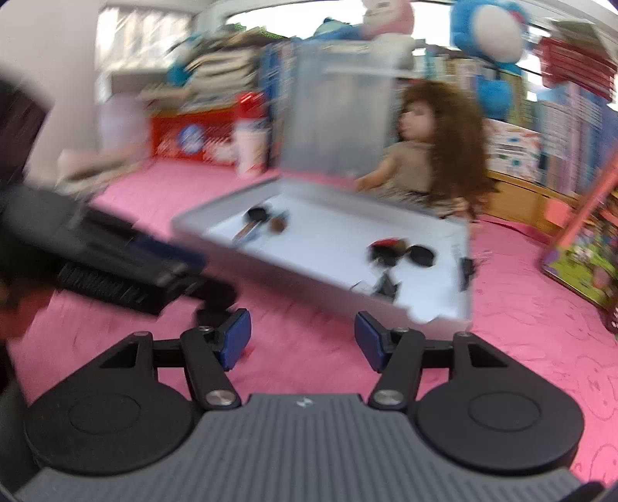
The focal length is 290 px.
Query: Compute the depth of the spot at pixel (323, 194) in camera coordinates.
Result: 44 cm
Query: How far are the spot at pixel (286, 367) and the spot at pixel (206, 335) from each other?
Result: 11 cm
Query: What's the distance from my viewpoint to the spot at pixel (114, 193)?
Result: 48 cm
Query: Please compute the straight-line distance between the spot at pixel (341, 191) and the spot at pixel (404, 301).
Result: 23 cm
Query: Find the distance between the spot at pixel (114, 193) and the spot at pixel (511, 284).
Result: 68 cm
